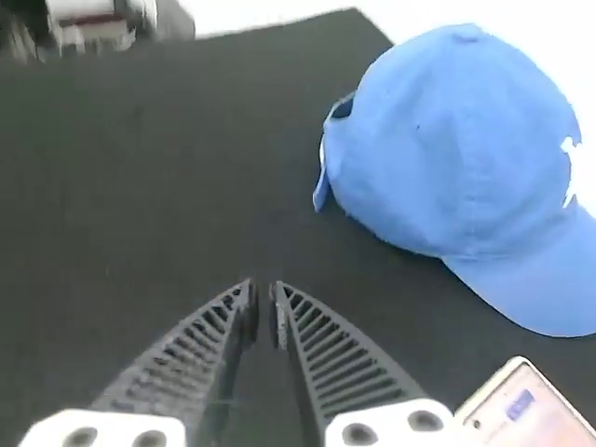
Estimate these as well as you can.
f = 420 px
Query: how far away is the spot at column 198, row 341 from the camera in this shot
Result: 4.0 inches
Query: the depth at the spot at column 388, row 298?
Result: 11.2 inches
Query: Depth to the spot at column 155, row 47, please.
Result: 15.2 inches
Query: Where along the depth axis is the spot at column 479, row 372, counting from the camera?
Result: 10.5 inches
